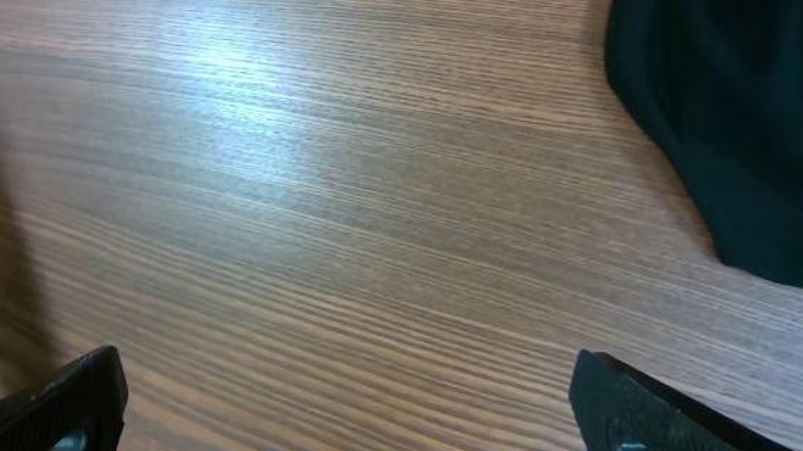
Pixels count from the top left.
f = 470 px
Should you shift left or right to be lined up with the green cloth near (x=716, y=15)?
Right
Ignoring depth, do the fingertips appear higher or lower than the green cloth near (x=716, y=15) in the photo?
Lower
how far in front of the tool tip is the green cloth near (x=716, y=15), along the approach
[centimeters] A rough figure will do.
15 cm
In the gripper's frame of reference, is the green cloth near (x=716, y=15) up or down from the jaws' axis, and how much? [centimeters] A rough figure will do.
Up: 6 cm
